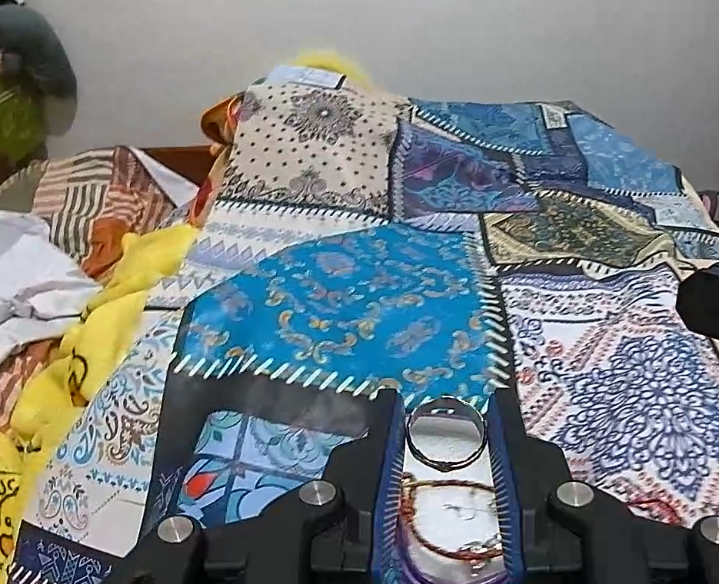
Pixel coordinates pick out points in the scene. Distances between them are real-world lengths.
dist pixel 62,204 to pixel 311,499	96.2 cm
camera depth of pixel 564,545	6.6 cm
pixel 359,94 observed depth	66.1 cm
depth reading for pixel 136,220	83.4 cm
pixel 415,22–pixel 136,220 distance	99.2 cm
